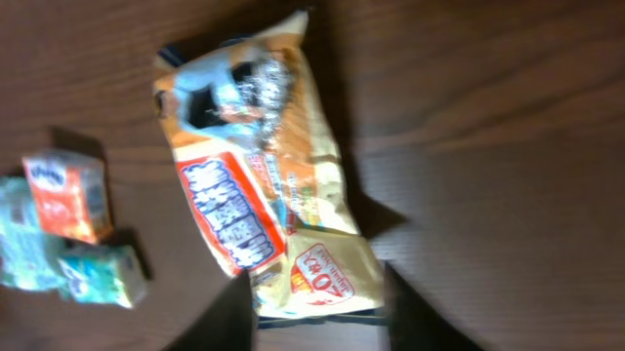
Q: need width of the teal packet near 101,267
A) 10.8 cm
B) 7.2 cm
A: B) 7.2 cm
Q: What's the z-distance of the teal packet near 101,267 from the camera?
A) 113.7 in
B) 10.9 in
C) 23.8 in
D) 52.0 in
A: B) 10.9 in
